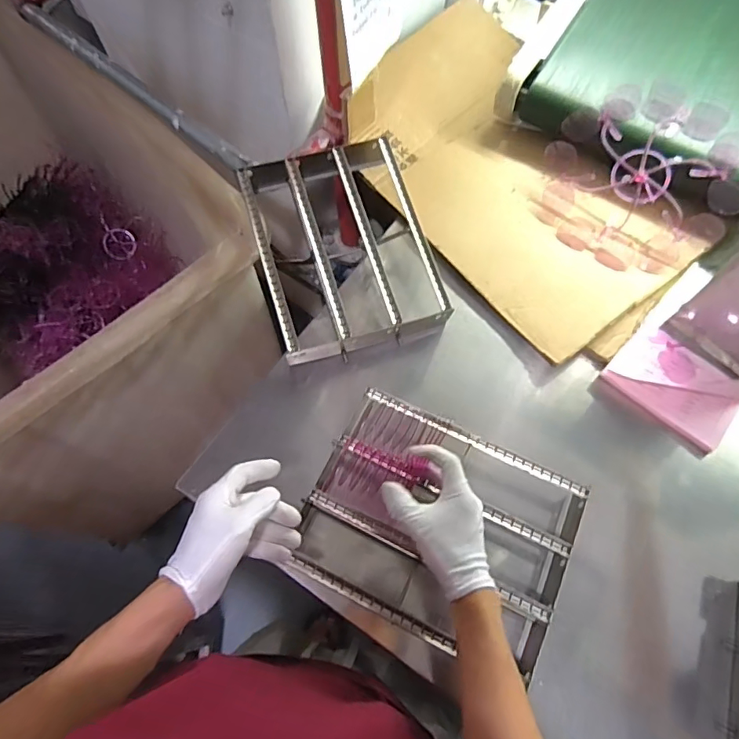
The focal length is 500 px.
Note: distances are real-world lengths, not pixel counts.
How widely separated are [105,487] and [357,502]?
655 millimetres

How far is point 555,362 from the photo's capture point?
719 mm

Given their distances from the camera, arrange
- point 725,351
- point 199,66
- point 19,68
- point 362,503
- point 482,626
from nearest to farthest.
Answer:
point 482,626 → point 362,503 → point 725,351 → point 199,66 → point 19,68

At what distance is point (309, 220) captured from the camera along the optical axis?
28.49 inches

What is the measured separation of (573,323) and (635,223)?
215mm

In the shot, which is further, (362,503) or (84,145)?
(84,145)

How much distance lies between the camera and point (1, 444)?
670mm

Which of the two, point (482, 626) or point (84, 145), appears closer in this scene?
point (482, 626)

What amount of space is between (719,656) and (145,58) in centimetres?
141.1

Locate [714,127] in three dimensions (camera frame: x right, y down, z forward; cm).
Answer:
(52.6, -36.9, 75.9)

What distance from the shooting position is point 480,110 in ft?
3.020

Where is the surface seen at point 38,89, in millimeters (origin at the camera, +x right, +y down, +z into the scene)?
(-930, -785, 1395)

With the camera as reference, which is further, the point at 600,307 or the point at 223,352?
the point at 223,352

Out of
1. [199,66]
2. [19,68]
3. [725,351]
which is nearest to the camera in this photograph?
[725,351]

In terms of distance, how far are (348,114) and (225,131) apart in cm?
34.7

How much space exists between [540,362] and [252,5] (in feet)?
2.158

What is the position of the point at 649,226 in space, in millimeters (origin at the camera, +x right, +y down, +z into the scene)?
(450, -230, 800)

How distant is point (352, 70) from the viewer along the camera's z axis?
0.671 meters

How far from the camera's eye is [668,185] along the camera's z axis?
0.762 meters

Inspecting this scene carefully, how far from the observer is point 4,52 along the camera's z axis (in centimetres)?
130.7

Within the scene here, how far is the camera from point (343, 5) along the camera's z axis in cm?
59.7

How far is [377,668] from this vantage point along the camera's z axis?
0.647 m

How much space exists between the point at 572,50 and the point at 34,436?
1041 mm
